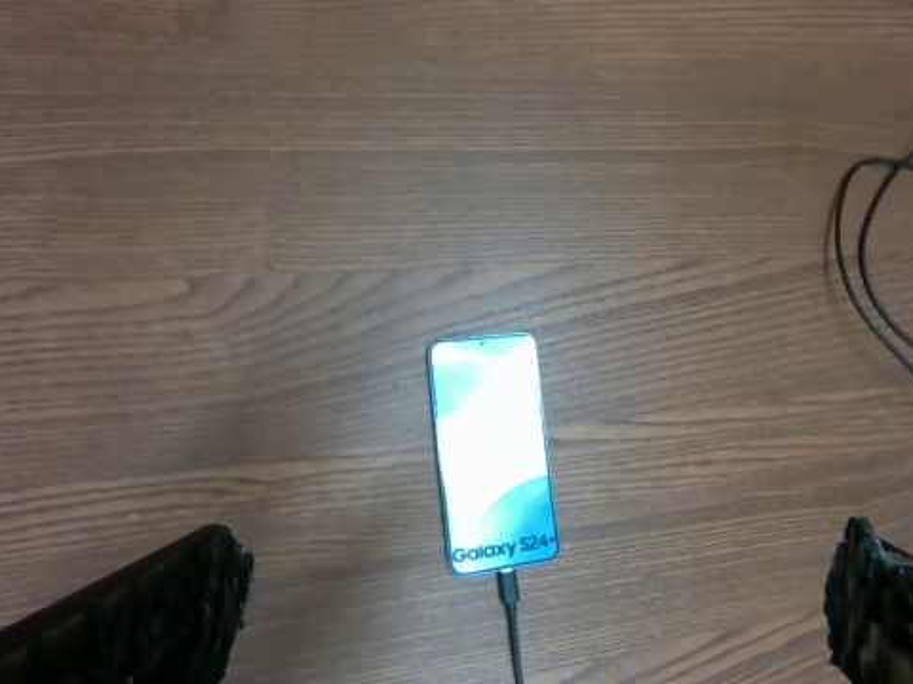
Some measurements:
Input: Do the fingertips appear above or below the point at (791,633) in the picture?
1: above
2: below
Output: 1
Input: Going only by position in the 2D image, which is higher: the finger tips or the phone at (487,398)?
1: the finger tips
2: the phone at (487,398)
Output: 2
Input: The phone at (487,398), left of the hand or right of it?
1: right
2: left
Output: 2
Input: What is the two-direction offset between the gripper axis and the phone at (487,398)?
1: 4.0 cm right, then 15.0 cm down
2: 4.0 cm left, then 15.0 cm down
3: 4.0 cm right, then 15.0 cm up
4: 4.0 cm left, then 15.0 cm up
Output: 2
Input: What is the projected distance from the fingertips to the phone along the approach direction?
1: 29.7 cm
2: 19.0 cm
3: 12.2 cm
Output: 1
